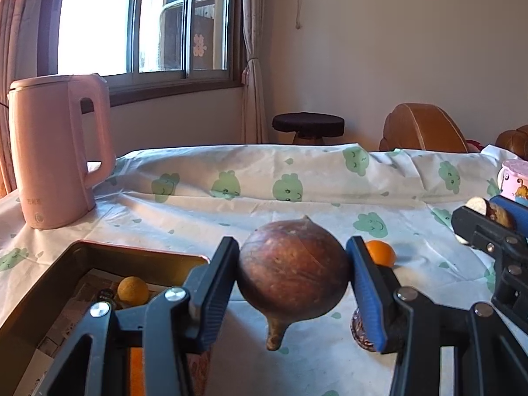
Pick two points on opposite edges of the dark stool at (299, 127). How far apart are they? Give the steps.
Physical span ≈ 56.5 cm
Edge pixels: (272, 127), (343, 129)
Span in the image = √((343 − 272)² + (129 − 127)²) = 71 px
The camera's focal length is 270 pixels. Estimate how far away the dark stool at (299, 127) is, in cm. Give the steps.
Depth = focal length × physical span ÷ span in the image = 270 × 56.5 ÷ 71 = 214.9 cm
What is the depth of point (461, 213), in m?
0.13
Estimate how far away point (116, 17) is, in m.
1.00
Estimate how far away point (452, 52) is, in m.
1.98
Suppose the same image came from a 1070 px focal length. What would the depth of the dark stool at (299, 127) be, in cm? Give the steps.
Depth = focal length × physical span ÷ span in the image = 1070 × 56.5 ÷ 71 = 851.5 cm
